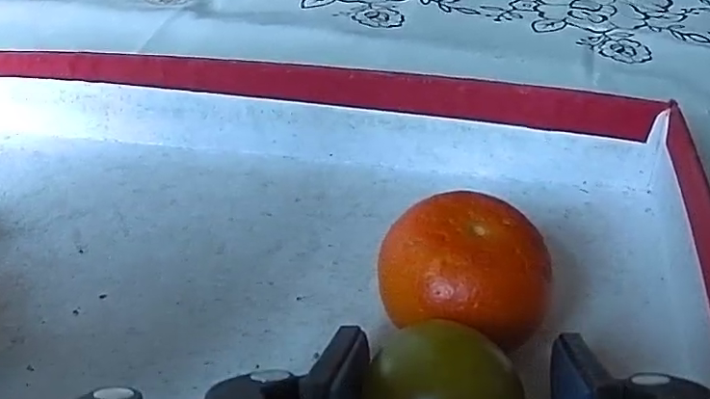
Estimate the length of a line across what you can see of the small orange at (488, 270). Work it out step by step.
Actual size ≈ 4.2 cm
Endpoints: (380, 248), (550, 283)
Size in pixels = √((550 - 380)² + (283 - 248)²) = 174 px
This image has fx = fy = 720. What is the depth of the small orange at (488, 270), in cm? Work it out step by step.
Depth = focal length × actual size / size in pixels = 720 × 4.2 / 174 = 17.4 cm
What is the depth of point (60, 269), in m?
0.19
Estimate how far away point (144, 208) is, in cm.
21.8
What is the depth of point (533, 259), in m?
0.17
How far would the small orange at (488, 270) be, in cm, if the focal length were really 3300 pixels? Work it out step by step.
Depth = focal length × actual size / size in pixels = 3300 × 4.2 / 174 = 79.7 cm
